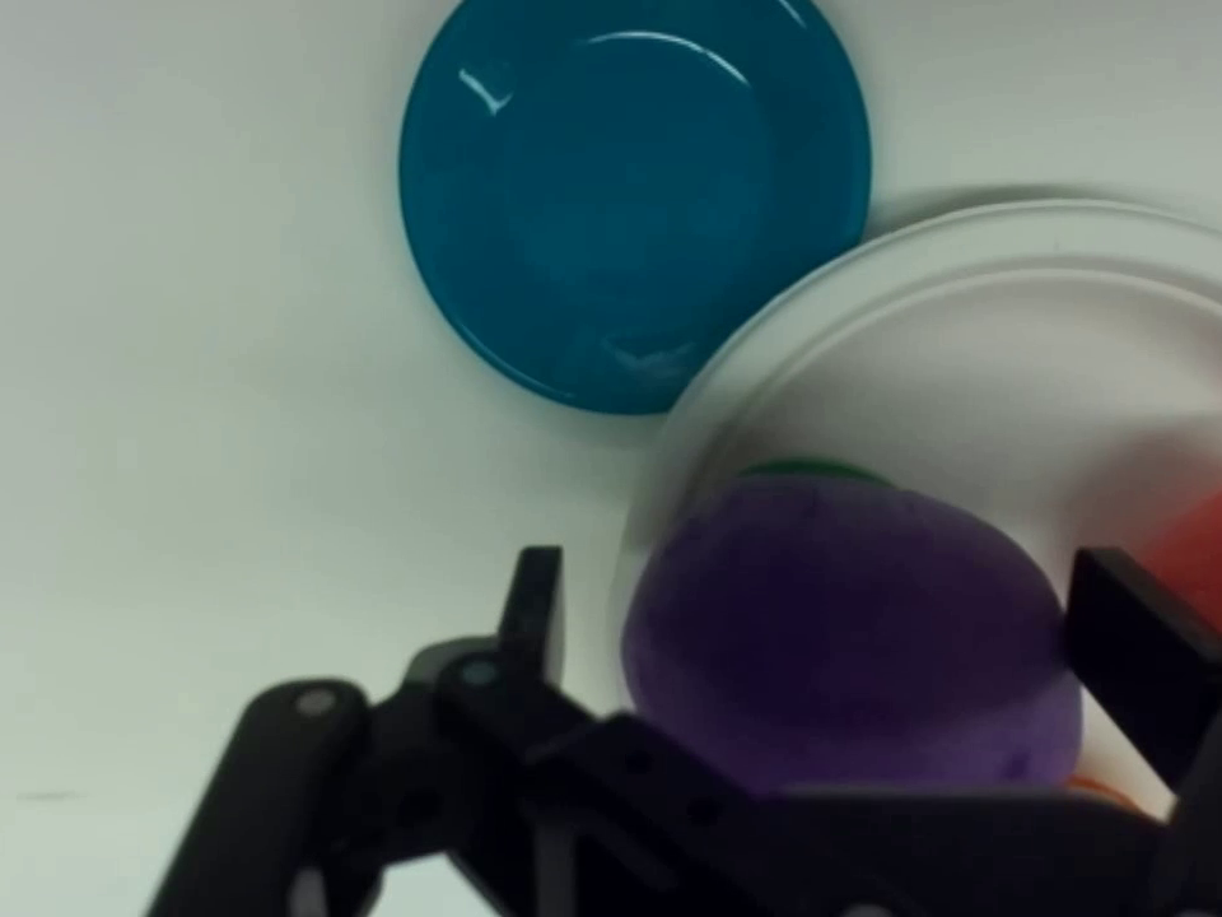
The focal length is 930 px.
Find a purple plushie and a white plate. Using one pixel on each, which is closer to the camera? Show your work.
Purple plushie: pixel (844, 641), depth ≈ 15.5 cm
White plate: pixel (1064, 358), depth ≈ 20.2 cm
Depths: 15.5 < 20.2
Closer: purple plushie
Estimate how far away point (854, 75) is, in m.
0.192
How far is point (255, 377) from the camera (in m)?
0.220
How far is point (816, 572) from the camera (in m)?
0.161
